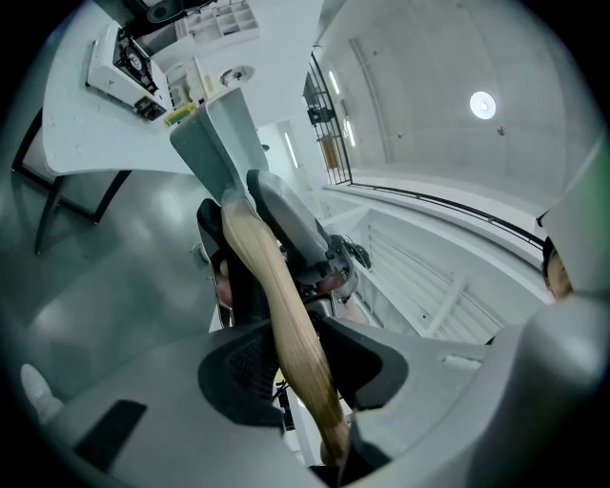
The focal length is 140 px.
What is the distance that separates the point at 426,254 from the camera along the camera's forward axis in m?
1.225

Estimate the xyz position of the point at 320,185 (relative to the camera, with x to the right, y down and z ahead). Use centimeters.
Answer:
(42.6, -169.4, 384.8)

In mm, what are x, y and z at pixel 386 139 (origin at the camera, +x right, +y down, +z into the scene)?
(2219, -2920, 3127)

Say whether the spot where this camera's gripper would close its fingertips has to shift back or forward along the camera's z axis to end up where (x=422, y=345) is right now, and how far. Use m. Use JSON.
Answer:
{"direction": "back", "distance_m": 0.060}

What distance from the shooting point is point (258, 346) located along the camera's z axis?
0.075m

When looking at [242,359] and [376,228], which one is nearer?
[242,359]

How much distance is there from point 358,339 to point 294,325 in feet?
0.131

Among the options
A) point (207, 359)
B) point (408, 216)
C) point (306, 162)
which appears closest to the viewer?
point (207, 359)

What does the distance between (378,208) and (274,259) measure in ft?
6.599

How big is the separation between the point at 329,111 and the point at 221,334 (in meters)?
4.603

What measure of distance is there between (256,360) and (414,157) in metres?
4.288

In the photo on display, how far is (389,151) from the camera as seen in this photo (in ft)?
10.539

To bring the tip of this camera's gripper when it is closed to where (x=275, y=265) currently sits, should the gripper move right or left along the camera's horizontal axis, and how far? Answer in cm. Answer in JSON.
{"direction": "left", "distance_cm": 2.8}

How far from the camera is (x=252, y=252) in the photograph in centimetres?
9.9

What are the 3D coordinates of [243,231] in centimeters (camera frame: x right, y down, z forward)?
(-4.6, -1.1, 10.2)

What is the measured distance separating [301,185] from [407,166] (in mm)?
3013

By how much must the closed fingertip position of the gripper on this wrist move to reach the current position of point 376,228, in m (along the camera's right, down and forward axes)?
(1.015, -0.305, 1.827)

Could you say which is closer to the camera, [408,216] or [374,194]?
[408,216]

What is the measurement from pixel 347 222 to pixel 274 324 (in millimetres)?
2077

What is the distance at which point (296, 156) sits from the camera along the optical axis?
12.352 ft

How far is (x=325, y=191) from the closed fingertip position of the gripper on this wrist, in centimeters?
388.7

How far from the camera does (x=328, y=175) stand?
12.565 ft

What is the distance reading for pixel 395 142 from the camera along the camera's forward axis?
2948 mm

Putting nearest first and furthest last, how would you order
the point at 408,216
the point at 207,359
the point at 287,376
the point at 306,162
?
the point at 207,359, the point at 287,376, the point at 408,216, the point at 306,162

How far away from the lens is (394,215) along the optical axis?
147.1 centimetres

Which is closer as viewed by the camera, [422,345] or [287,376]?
[422,345]

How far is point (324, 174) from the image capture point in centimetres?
371.5
